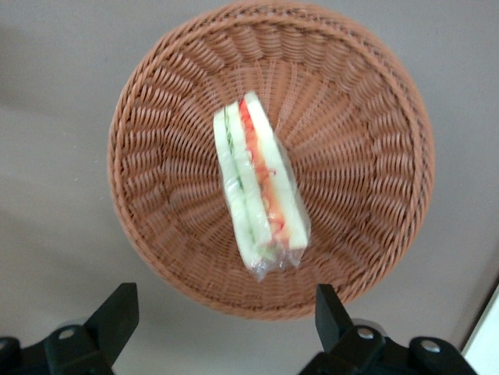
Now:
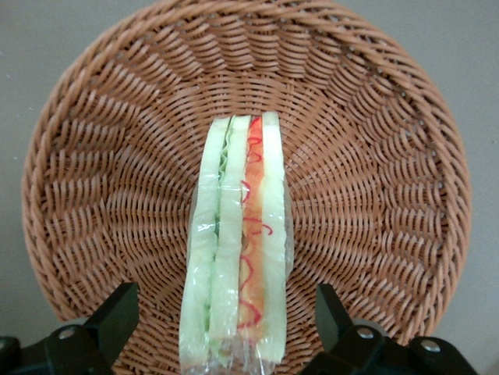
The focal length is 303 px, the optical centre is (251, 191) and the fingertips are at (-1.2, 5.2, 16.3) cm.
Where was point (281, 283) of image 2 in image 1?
[292, 202]
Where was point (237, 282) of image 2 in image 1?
[264, 211]
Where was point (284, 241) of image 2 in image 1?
[285, 174]
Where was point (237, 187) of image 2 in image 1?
[244, 154]
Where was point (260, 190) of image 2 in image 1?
[259, 149]
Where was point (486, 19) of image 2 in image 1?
out of view
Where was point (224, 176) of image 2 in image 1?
[234, 150]
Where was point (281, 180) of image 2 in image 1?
[271, 138]
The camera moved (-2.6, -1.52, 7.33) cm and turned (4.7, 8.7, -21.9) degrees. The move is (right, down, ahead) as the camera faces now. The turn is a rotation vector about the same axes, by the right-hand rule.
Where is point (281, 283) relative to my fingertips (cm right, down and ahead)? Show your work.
In image 1: (292, 202)
Lens distortion: small
With the camera's turn undone = (292, 202) rotated by (-4.7, -8.7, 21.9) degrees = (235, 232)
Shift in y = 232 - 283 = -51 px
Pixels from centre = 232 - 191 = 41 px
Depth = (focal length × move down - pixels from centre × move ahead) / shift = (303 × (-1.52) - 41 × 7.33) / (-51) = (-460.56 - 300.53) / (-51) = -761.09 / (-51) = 14.9 cm
Right of the camera = (x - centre x) × depth / focal length = (281 - 251) × 14.9 / 303 = 1.5 cm
Down from the camera = (y - centre y) × depth / focal length = (283 - 191) × 14.9 / 303 = 4.5 cm
From the fingertips = (right, down, depth) - fingertips = (1.5, 4.5, 14.9) - (-1.2, 5.2, 16.3) = (2.7, -0.7, -1.4) cm
Would closing now pinch that exact spot? maybe
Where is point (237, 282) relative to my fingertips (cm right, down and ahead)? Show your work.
In image 1: (264, 211)
Lens distortion: small
With the camera's turn undone = (264, 211) rotated by (-4.7, -8.7, 21.9) degrees = (206, 231)
Shift in y = 231 - 282 = -51 px
Pixels from centre = 231 - 191 = 40 px
Depth = (focal length × move down - pixels from centre × move ahead) / shift = (303 × (-1.52) - 40 × 7.33) / (-51) = (-460.56 - 293.2) / (-51) = -753.76 / (-51) = 14.8 cm
Right of the camera = (x - centre x) × depth / focal length = (237 - 251) × 14.8 / 303 = -0.7 cm
Down from the camera = (y - centre y) × depth / focal length = (282 - 191) × 14.8 / 303 = 4.4 cm
From the fingertips = (right, down, depth) - fingertips = (-0.7, 4.4, 14.8) - (-1.2, 5.2, 16.3) = (0.5, -0.8, -1.5) cm
Would closing now pinch that exact spot? maybe
